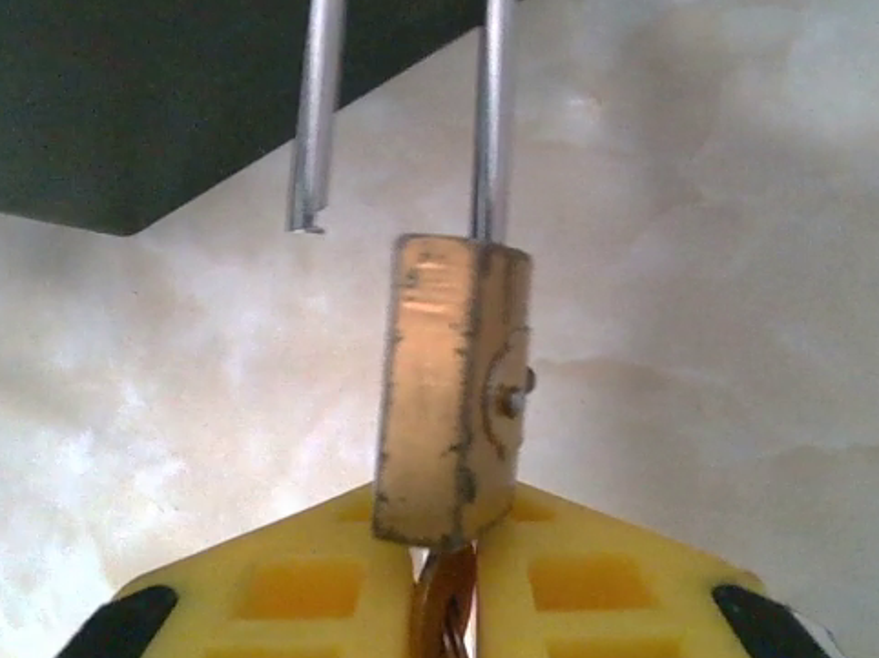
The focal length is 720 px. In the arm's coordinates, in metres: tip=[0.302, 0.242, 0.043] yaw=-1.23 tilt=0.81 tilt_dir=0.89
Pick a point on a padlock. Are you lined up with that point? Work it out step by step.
Padlock: at (460, 380)
Spot straight below the gripper: (537, 485)
Error right in the picture ≈ 0.016 m (measured in the arm's xy plane; from this camera angle, the point appears left of the landing spot)
Error up in the picture ≈ 0.016 m
Picture right, in the arm's axes = (cos(yaw), sin(yaw)) = (cos(-1.23), sin(-1.23)) = (0.334, -0.942)
Picture up, in the arm's axes = (-sin(yaw), cos(yaw)) = (0.942, 0.334)
Move = error right · picture right + error up · picture up = 0.016 · (0.334, -0.942) + 0.016 · (0.942, 0.334) = (0.020, -0.010) m
New position = tip + move = (0.302, 0.242) + (0.020, -0.010) = (0.322, 0.232) m
Distance to move = √(0.020² + (-0.010)²) = 0.022 m
Lined up (within 0.02 m)? 0.022 ≥ 0.02, so no
